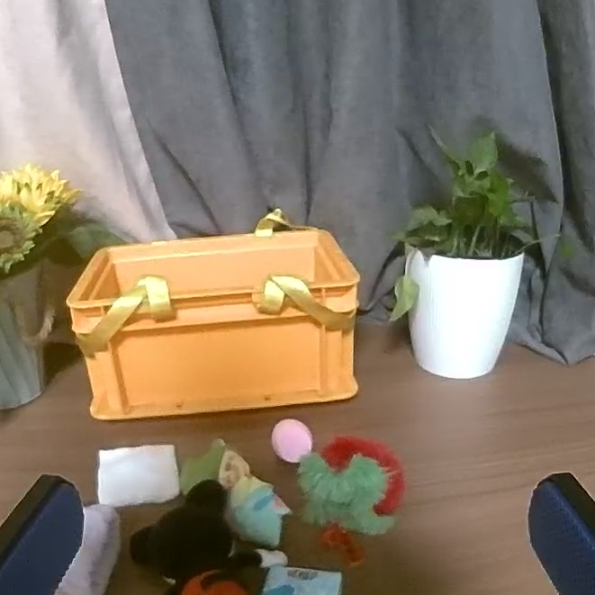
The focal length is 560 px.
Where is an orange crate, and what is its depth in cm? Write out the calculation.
Location: (220, 332)
Edge pixels: (74, 338), (357, 308)
Size in the image = √((357 - 74)² + (338 - 308)²) = 285 px
True size ≈ 28.5 cm
Depth = focal length × true size / size in the image = 560 × 28.5 / 285 = 56.0 cm
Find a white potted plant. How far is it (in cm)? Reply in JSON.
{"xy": [464, 292], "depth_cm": 58.1}
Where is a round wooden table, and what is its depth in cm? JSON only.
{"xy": [515, 505], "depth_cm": 44.4}
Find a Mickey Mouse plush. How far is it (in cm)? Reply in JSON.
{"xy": [198, 562], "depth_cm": 35.5}
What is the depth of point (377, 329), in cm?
76.4
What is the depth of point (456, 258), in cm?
56.6
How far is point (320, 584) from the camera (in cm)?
34.8
